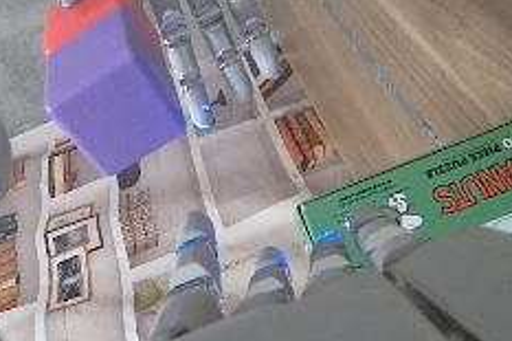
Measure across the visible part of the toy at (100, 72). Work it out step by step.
Physical size ≈ 7.2 cm
Edge pixels: (64, 7), (146, 155)
Apparent size = √((146 - 64)² + (155 - 7)²) = 169 px
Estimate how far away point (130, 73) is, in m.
0.187
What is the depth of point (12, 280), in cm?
82.3
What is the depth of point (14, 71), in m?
1.014
